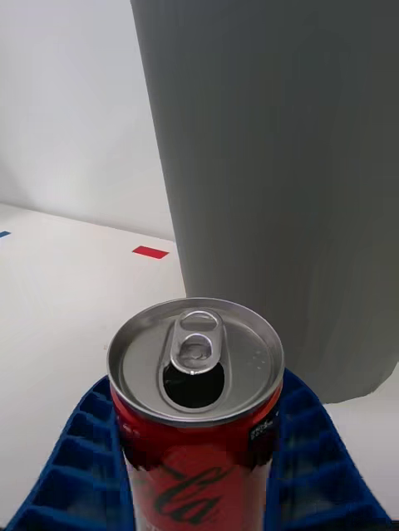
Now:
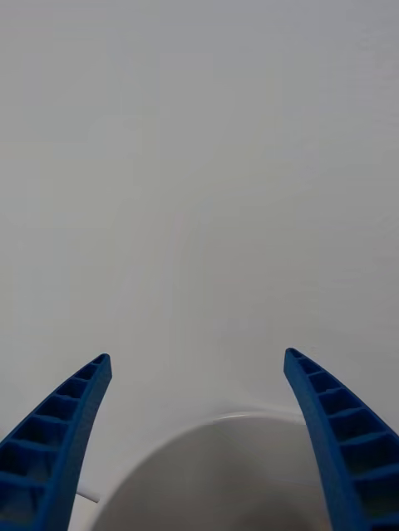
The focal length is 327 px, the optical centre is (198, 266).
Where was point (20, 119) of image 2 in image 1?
out of view
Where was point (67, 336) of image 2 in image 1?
out of view
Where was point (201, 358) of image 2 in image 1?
out of view
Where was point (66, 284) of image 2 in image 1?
out of view
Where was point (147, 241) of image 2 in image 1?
out of view
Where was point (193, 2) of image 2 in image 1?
out of view
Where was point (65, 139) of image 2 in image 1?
out of view
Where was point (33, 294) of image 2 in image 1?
out of view
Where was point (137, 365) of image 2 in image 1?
out of view
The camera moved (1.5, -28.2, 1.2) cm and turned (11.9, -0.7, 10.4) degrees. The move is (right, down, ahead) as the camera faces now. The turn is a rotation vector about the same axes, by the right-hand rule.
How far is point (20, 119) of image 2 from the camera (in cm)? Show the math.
In image 1: out of view, so can't triangulate
Estimated depth ≈ 29.2 cm
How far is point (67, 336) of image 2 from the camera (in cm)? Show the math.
In image 1: out of view, so can't triangulate
Estimated depth ≈ 35.9 cm
